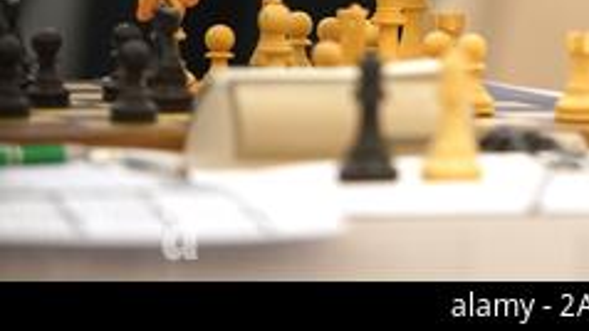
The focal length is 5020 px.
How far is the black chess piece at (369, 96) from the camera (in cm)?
346.3
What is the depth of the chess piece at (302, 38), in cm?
476.2
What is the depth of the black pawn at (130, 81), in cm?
406.2
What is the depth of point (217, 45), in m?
4.828
